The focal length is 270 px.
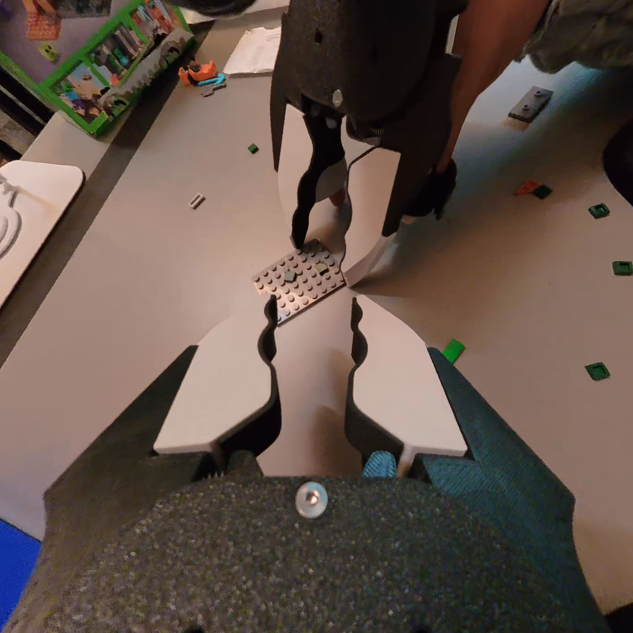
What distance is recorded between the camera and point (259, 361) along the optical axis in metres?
0.085

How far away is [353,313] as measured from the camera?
0.121 metres

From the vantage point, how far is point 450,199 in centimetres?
20.3

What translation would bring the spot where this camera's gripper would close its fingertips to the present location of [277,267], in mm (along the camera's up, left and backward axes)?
(31, 31, -74)

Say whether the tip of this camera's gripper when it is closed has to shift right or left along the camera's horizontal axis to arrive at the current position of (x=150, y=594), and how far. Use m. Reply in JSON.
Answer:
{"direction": "left", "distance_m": 0.023}

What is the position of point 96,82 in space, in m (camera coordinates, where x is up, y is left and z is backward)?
(0.270, 0.253, -0.306)

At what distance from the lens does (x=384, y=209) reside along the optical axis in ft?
0.454

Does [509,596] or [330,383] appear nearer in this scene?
[509,596]

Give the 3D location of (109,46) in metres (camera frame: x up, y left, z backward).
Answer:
(0.305, 0.234, -0.300)

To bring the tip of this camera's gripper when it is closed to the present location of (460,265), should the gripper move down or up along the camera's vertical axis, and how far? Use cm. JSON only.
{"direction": "up", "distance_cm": 2.7}

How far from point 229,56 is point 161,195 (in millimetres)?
210

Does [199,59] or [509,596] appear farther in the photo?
[199,59]

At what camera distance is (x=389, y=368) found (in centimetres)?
8.4

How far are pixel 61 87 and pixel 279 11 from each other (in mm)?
271

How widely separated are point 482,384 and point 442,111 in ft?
0.469

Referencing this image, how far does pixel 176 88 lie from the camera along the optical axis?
331 millimetres

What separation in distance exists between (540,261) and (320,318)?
151mm

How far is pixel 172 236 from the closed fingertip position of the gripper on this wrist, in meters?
0.188

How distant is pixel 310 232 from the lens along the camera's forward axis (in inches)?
8.72

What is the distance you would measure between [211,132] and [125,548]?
35.4 centimetres

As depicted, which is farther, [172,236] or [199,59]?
[199,59]

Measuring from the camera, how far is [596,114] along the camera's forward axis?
199 mm

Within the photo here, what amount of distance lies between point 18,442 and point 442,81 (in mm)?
367

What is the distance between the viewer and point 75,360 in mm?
231

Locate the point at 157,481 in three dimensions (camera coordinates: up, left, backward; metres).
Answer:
(-0.034, 0.033, -0.055)

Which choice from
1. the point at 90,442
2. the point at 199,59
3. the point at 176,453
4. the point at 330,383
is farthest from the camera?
the point at 199,59

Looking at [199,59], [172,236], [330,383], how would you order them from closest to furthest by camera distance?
[330,383] < [172,236] < [199,59]
